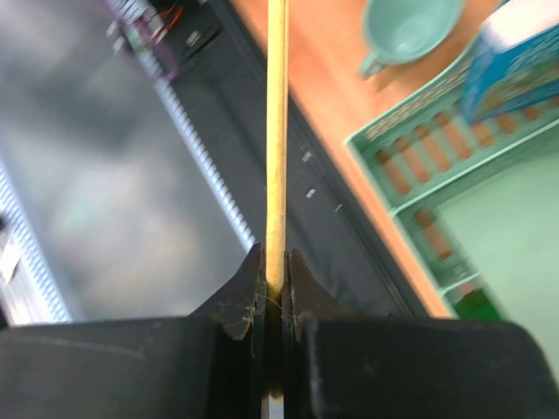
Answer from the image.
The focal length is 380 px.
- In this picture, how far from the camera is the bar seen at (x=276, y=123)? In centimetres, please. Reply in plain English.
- The depth of the bar seen at (x=276, y=123) is 10.6cm.
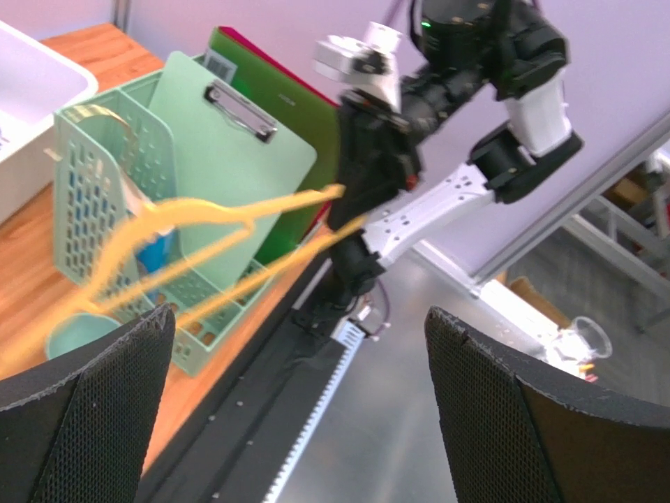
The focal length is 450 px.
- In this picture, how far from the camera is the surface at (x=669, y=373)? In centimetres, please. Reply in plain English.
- The depth of the surface at (x=669, y=373) is 271.9cm.
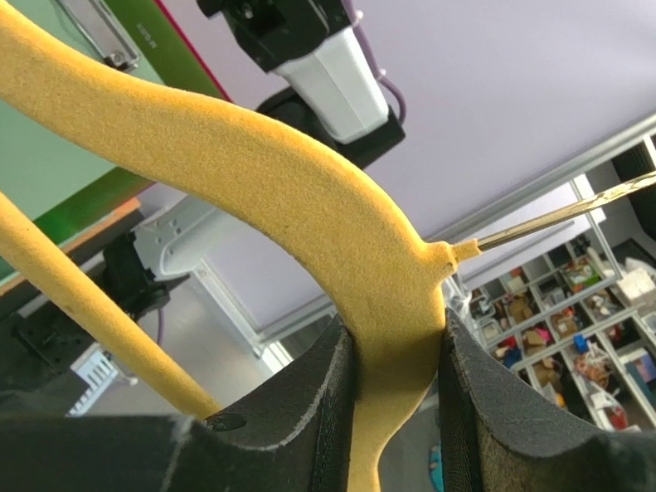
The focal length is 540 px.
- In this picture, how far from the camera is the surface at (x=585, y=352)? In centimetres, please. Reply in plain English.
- The depth of the surface at (x=585, y=352) is 482.6cm.
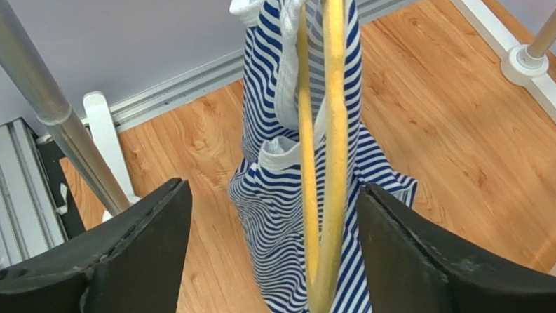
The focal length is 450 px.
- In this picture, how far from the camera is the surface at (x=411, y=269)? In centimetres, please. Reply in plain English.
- The depth of the surface at (x=411, y=269) is 8.7cm.
